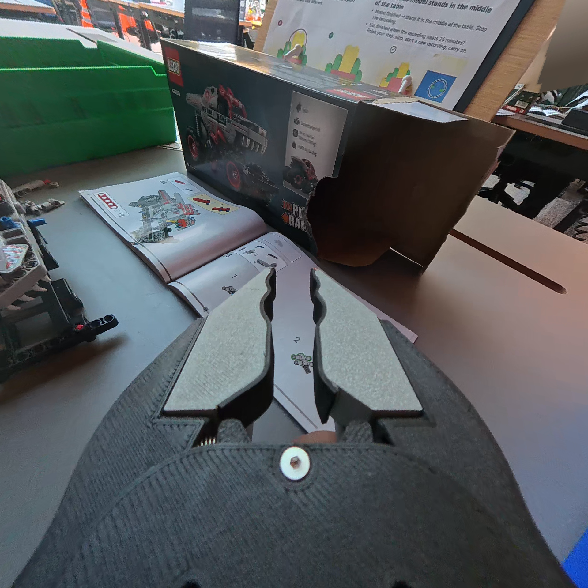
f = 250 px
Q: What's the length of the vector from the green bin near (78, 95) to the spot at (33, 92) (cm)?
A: 4.5 cm.
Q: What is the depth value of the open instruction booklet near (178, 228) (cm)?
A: 25.9 cm.
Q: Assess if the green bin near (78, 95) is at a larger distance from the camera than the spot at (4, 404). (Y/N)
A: Y.
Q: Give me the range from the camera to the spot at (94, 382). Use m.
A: 0.163 m.
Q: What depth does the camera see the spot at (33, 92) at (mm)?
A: 278 mm.
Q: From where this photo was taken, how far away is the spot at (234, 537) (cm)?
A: 4.1 cm.
